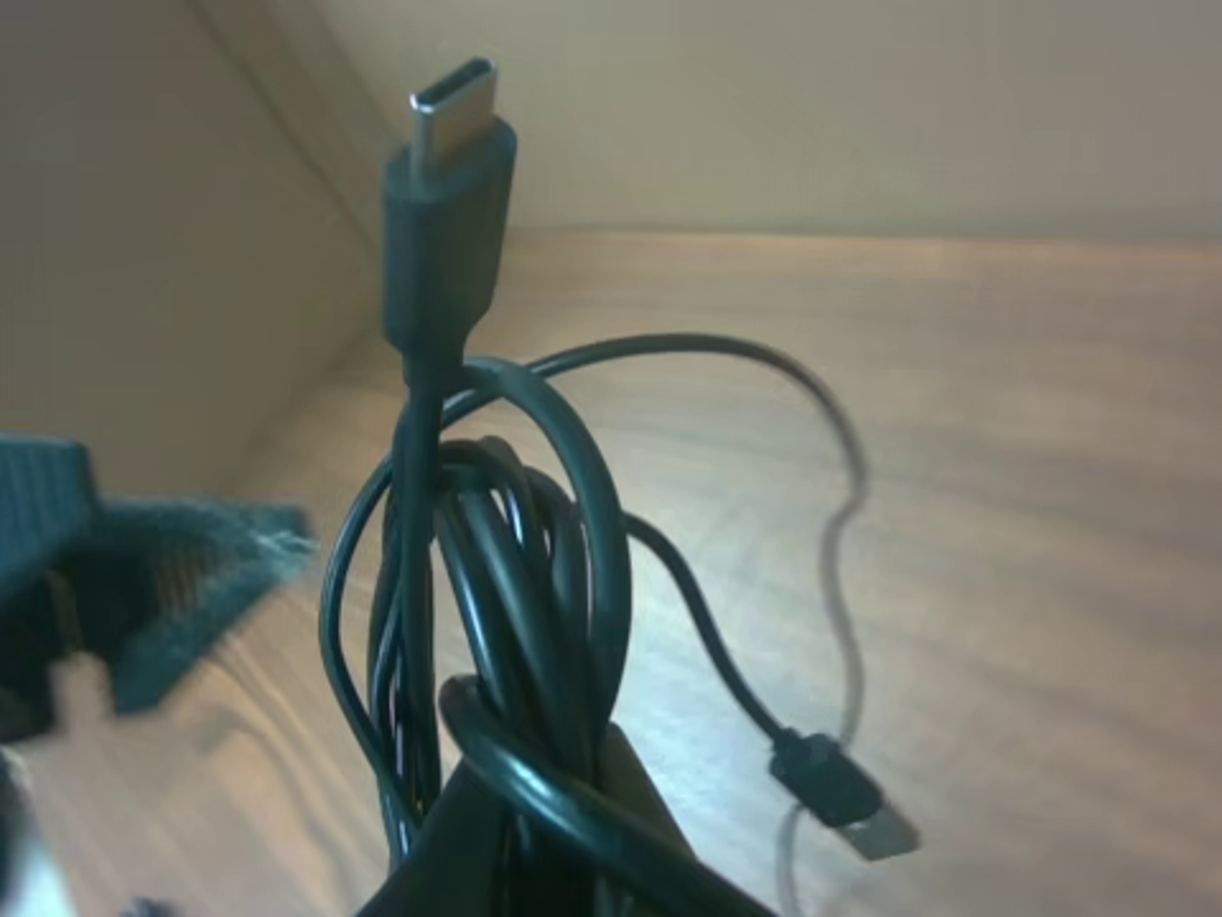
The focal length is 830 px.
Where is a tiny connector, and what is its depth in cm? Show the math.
Pixel: (815, 773)
Edges: (820, 819), (865, 774)
Size in the image = sqrt((865 - 820)^2 + (819 - 774)^2) = 64 px
Real size ≈ 3.3 cm
Distance = focal length * real size / size in the image = 830 * 3.3 / 64 = 42.8 cm
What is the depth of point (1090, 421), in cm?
48.6
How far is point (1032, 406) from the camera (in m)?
0.513
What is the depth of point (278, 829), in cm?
58.9
